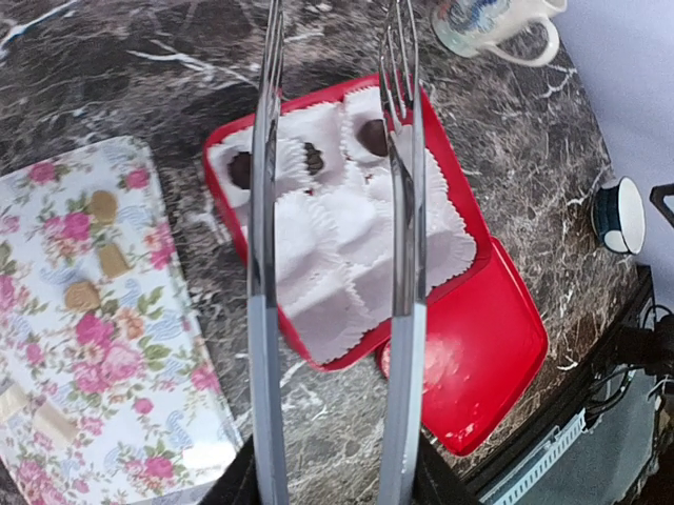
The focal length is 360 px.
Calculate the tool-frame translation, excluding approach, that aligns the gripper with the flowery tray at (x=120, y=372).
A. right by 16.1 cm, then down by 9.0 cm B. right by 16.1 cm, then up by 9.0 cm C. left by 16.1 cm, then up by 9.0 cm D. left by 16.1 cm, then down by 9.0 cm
D
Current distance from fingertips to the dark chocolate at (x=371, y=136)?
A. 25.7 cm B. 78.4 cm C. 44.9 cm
A
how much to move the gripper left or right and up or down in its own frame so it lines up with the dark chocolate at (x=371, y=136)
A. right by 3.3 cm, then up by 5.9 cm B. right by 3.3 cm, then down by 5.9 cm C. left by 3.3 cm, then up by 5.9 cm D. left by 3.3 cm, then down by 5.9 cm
A
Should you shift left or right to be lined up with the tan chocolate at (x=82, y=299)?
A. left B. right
A
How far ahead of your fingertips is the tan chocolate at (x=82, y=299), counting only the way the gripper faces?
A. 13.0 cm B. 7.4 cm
A
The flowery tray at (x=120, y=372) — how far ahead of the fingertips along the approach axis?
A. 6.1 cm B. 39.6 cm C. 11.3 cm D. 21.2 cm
C
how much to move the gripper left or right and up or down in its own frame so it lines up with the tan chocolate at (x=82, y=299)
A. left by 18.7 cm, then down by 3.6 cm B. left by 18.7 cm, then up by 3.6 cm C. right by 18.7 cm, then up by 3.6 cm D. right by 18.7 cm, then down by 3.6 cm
A
